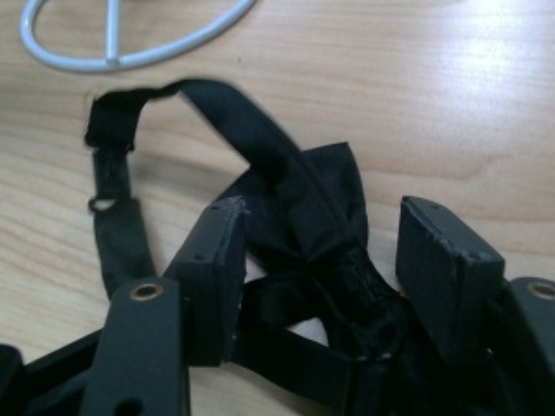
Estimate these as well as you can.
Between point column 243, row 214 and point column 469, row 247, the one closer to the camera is point column 469, row 247.
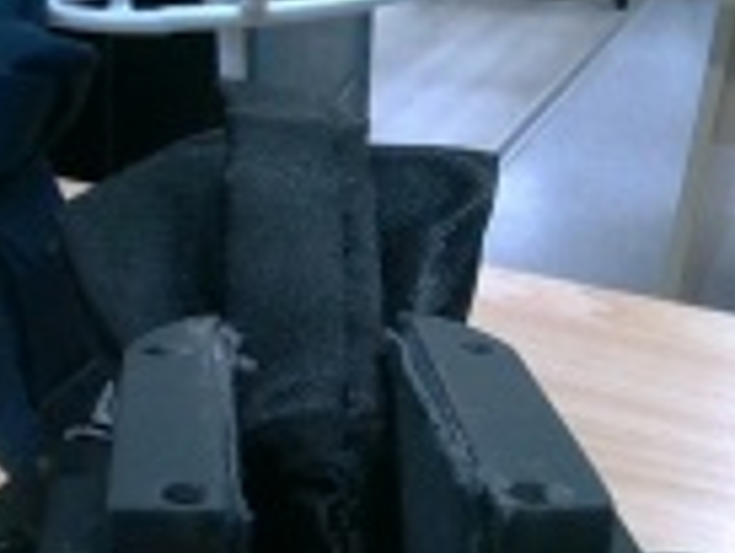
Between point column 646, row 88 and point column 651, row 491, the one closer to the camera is point column 651, row 491.
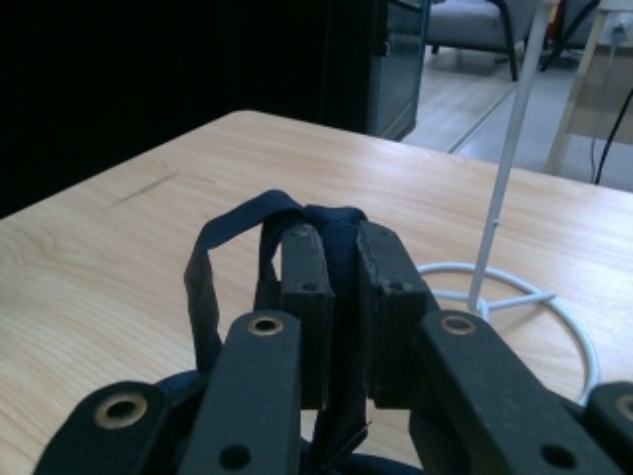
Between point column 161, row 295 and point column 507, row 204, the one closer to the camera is point column 161, row 295.
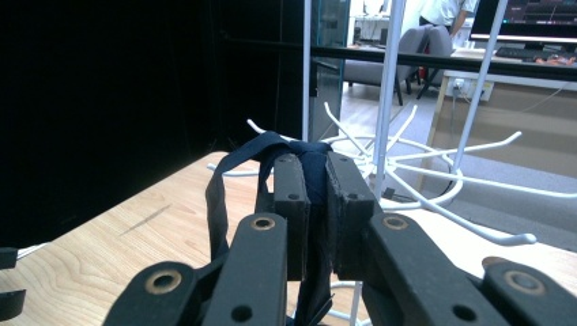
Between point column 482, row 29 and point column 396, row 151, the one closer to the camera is point column 482, row 29.
